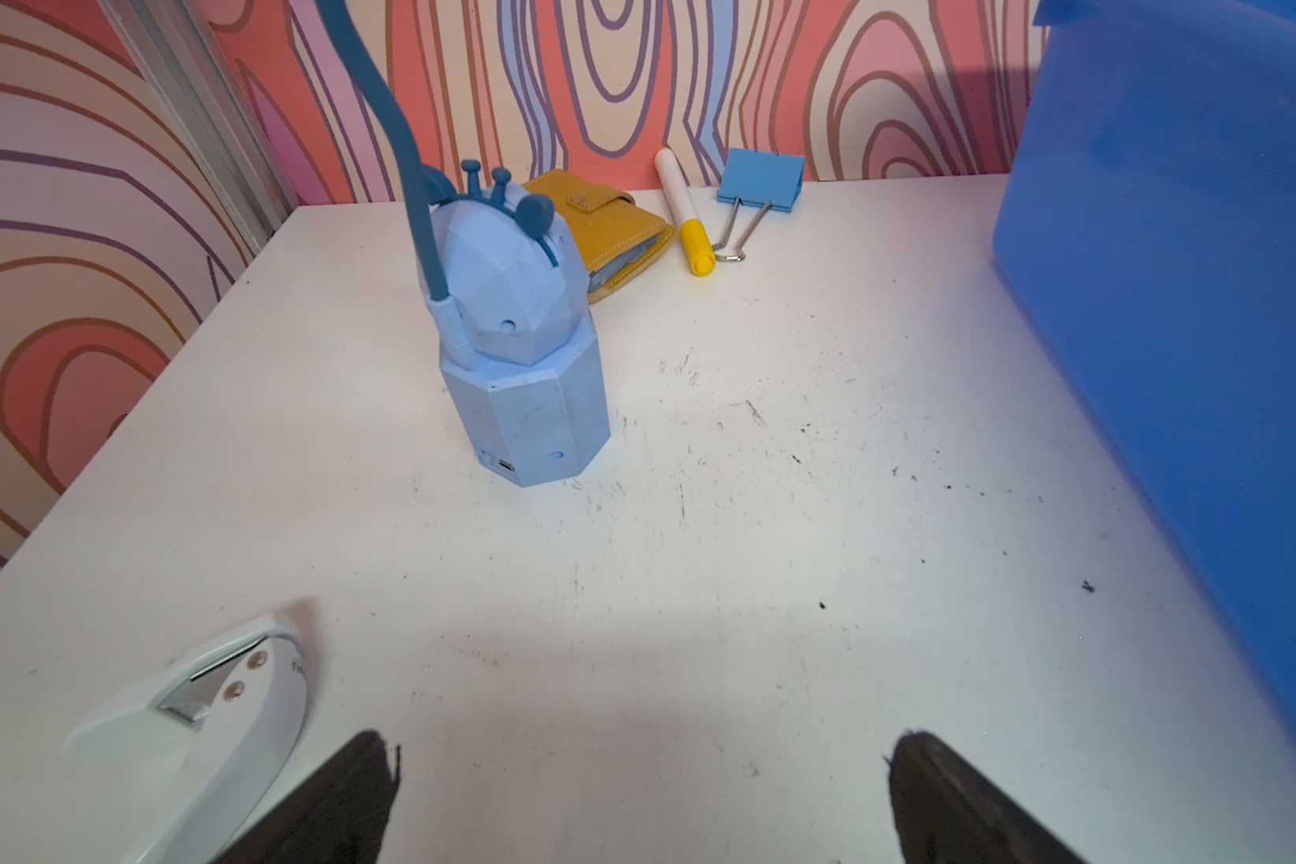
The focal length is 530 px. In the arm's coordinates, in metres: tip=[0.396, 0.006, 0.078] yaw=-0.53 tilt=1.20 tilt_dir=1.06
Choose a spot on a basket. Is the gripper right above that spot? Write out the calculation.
Basket: pixel (1228, 326)
Spot straight below the gripper: (651, 835)
Error right in the image ≈ 0.176 m
Error up in the image ≈ 0.108 m
Image right, in the arm's axes = (cos(yaw), sin(yaw)) = (cos(-0.53), sin(-0.53)) = (0.863, -0.506)
Image up, in the arm's axes = (-sin(yaw), cos(yaw)) = (0.506, 0.863)
Move = error right × image right + error up × image up = 0.176 × (0.863, -0.506) + 0.108 × (0.506, 0.863) = (0.207, 0.004) m
New position = tip + move = (0.396, 0.006) + (0.207, 0.004) = (0.603, 0.010) m
Length of the move = √(0.207² + 0.004²) = 0.207 m
Lined up (within 0.02 m)? 0.207 ≥ 0.02, so no
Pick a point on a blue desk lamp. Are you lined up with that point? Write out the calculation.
Blue desk lamp: pixel (520, 358)
Spot straight below the gripper: (651, 835)
Error right in the image ≈ -0.040 m
Error up in the image ≈ 0.117 m
Image right, in the arm's axes = (cos(yaw), sin(yaw)) = (cos(-0.53), sin(-0.53)) = (0.863, -0.506)
Image up, in the arm's axes = (-sin(yaw), cos(yaw)) = (0.506, 0.863)
Move = error right × image right + error up × image up = -0.040 × (0.863, -0.506) + 0.117 × (0.506, 0.863) = (0.025, 0.121) m
New position = tip + move = (0.396, 0.006) + (0.025, 0.121) = (0.421, 0.127) m
Length of the move = √(0.025² + 0.121²) = 0.124 m
Lined up (within 0.02 m)? 0.124 ≥ 0.02, so no
